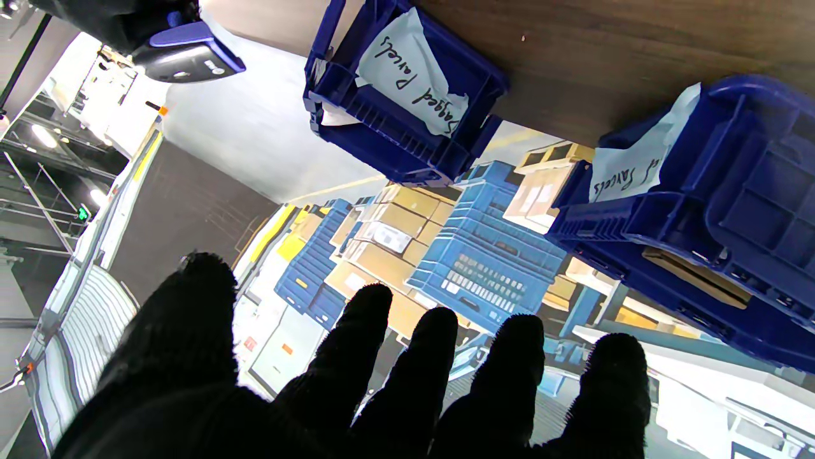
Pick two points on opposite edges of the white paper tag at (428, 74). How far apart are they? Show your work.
Real span ≈ 11.7 cm
Edges: (374, 39), (468, 99)
Span in pixels = √((468 − 374)² + (99 − 39)²) = 112 px
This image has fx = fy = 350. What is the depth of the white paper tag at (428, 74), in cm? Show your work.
Distance = focal length × real span / span in pixels = 350 × 11.7 / 112 = 36.6 cm
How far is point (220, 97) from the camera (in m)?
0.92
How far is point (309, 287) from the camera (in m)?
0.63
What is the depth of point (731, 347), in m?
0.40
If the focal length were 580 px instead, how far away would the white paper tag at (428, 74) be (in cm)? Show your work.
Distance = focal length × real span / span in pixels = 580 × 11.7 / 112 = 60.6 cm
